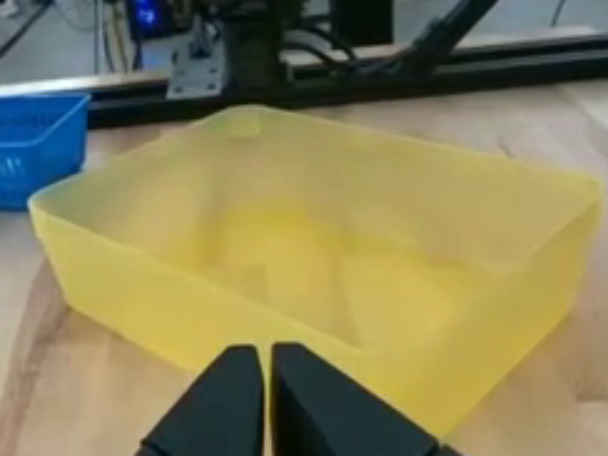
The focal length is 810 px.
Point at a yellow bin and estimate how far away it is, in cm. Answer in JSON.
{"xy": [377, 247], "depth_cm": 49.5}
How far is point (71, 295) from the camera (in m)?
0.463
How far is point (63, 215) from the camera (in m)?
0.472
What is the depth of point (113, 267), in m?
0.401
